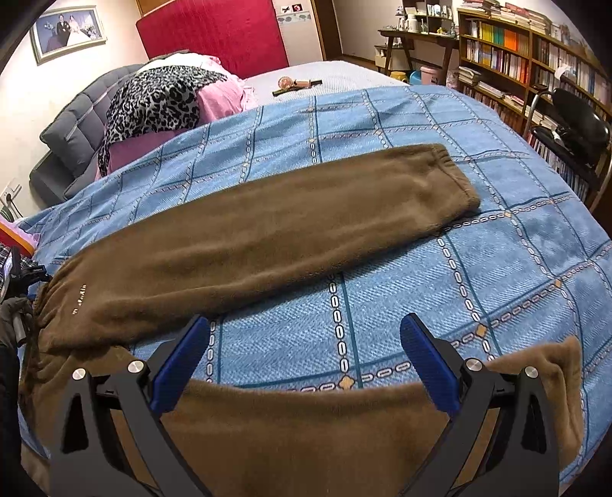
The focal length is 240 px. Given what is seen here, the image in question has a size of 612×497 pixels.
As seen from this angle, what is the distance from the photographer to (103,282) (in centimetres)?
28.6

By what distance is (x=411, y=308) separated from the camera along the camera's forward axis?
0.646 ft

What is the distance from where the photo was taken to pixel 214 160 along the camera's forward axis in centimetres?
43.1

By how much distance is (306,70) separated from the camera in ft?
5.371

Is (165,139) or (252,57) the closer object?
(165,139)

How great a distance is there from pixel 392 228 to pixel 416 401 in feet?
0.579

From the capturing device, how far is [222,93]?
0.839 meters

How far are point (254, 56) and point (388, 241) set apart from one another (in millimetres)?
3296

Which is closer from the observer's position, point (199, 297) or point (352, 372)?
point (352, 372)

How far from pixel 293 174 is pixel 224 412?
0.322 meters

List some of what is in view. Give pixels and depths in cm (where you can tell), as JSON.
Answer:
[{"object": "blue checked bedspread", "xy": [516, 267]}, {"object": "brown fleece pants", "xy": [264, 229], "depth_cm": 28.3}]

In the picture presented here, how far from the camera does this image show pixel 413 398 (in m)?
0.134

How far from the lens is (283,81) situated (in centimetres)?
118.2

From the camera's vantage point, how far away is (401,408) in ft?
0.435

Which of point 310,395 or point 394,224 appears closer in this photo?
point 310,395

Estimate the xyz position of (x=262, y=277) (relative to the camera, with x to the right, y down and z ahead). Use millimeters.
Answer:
(-41, 27, 237)

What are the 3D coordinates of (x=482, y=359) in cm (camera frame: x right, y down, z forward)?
(15.4, 9.3, 14.2)

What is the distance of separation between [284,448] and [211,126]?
609mm
